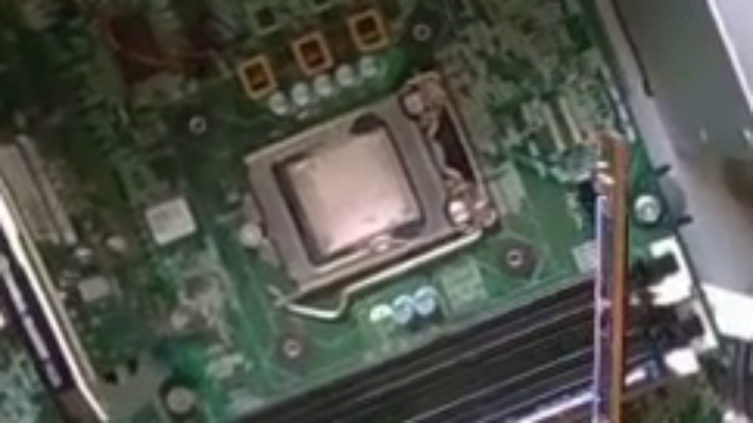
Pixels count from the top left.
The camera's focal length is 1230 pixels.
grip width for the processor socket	6.6 cm
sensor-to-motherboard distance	38.1 cm
